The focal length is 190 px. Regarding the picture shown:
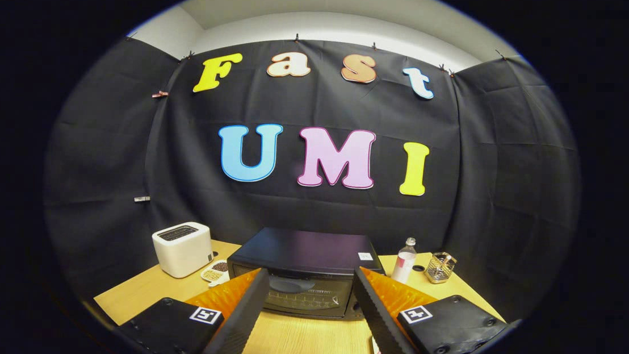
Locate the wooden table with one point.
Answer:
[306, 346]

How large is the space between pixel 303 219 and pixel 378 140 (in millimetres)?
571

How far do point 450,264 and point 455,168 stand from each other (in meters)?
0.725

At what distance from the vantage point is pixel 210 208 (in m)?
0.813

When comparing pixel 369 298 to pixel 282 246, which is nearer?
pixel 369 298

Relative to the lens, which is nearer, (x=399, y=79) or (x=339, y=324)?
(x=339, y=324)

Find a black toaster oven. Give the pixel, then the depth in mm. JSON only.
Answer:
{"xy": [306, 270], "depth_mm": 300}

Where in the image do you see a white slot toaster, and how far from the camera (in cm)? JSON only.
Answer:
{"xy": [183, 248], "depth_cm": 41.1}

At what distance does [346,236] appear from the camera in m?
0.489

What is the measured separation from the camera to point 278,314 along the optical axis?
0.326 metres

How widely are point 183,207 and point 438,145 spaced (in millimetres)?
1476

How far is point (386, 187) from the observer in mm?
873

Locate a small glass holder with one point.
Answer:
(441, 267)

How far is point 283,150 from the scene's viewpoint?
2.785 feet

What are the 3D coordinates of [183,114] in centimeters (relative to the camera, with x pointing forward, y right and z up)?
(81.6, -73.8, 43.7)

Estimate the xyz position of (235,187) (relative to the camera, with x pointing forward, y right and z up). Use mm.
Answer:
(839, -381, -50)

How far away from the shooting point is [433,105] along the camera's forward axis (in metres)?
0.884

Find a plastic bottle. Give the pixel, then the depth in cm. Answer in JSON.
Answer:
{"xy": [404, 261], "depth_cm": 47.4}

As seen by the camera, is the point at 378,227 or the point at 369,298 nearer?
the point at 369,298

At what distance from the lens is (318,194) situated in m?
0.858

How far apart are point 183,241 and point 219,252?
253 millimetres

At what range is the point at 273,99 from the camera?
84.6 cm
